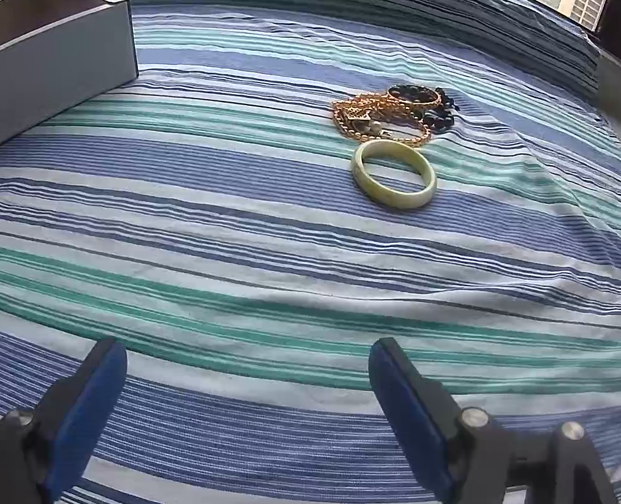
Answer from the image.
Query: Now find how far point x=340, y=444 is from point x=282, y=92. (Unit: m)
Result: 0.341
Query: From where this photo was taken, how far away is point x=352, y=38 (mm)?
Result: 510
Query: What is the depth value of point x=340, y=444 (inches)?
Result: 7.3
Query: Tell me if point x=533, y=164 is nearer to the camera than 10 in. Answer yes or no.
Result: No.
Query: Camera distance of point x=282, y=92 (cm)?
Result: 38.1
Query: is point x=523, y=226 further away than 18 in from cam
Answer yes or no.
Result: No.
